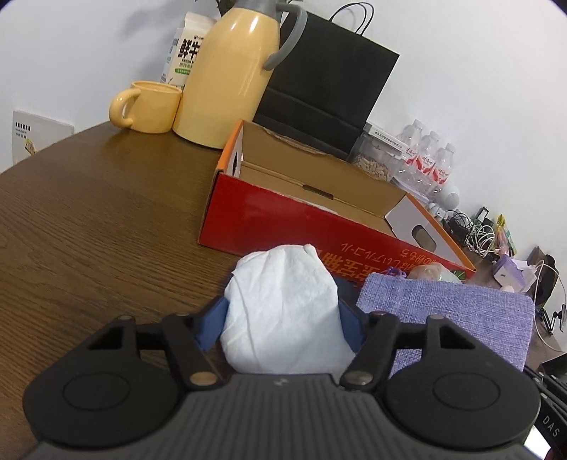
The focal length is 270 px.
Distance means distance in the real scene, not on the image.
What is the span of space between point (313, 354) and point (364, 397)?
0.074 m

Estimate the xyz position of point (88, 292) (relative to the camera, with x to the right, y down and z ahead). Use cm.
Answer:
(-12.8, 3.7, 13.8)

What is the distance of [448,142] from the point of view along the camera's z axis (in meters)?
0.634

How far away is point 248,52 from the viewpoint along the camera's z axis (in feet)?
1.113

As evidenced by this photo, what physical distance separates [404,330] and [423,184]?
2.245ft

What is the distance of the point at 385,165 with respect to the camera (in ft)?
1.849

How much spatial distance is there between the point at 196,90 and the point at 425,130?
1.972ft

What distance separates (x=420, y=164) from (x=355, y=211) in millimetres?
331

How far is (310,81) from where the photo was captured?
488mm

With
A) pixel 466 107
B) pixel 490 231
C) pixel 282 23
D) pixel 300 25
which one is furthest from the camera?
pixel 490 231

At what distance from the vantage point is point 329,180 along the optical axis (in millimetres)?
436

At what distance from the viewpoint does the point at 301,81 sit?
49.0 cm

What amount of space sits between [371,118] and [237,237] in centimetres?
57.8

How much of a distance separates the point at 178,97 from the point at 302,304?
1.351 feet

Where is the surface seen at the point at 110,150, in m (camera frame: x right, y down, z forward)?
(-0.234, -0.117, 0.292)

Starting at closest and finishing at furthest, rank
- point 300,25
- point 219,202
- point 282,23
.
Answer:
1. point 219,202
2. point 300,25
3. point 282,23

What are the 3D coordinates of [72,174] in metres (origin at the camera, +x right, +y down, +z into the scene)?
(-0.233, -0.069, 0.220)

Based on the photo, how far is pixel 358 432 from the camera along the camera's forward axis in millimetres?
40

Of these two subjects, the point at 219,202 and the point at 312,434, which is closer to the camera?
the point at 312,434

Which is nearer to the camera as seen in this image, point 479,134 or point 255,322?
point 255,322

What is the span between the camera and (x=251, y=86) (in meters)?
0.381

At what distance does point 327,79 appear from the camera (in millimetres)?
484
